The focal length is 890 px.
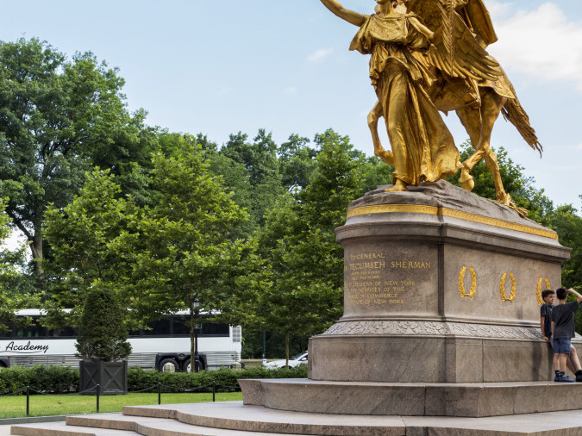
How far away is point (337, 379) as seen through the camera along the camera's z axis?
13.2 m

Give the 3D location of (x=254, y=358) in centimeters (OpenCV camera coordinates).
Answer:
(-276, 1063, 6783)

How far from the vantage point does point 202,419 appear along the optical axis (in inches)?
471

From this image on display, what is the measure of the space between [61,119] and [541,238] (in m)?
37.5

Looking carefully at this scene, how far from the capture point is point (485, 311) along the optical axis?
1443 cm

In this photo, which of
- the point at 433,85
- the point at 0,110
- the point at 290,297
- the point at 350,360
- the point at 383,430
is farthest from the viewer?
the point at 0,110

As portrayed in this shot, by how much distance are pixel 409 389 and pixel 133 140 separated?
41.3 metres

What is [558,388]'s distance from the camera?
13031 mm

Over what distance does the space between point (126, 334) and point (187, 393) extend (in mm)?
2896

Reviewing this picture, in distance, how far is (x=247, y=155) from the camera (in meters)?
71.8

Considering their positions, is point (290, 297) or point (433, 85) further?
point (290, 297)

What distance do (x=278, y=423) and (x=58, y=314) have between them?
1099 inches

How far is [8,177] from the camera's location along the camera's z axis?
46405 millimetres

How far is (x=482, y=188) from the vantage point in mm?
33183

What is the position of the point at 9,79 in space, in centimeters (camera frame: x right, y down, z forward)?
(-1551, -763, 4809)

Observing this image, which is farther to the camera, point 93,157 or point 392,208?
point 93,157

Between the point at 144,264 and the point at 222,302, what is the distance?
137 inches

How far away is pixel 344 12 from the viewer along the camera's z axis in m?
15.6

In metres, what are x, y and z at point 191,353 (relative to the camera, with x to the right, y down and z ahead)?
(-3.95, 5.39, 35.54)

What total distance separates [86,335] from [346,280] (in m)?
13.8

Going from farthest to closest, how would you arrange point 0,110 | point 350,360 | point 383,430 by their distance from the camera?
point 0,110
point 350,360
point 383,430

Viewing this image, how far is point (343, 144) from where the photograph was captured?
36.6 meters

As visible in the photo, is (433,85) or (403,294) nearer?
(403,294)
